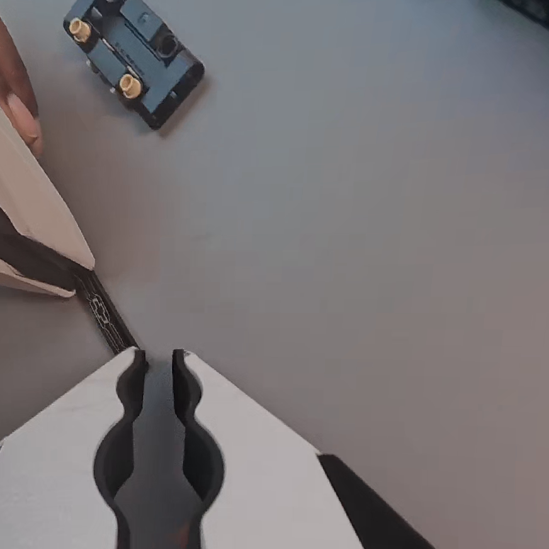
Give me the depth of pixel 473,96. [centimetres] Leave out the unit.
15.4

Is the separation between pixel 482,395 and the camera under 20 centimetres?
yep

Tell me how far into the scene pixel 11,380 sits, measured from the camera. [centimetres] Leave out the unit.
17.5

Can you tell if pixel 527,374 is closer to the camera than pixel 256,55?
yep

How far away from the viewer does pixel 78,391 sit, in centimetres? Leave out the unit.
10.3

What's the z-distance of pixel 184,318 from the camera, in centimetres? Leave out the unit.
16.1

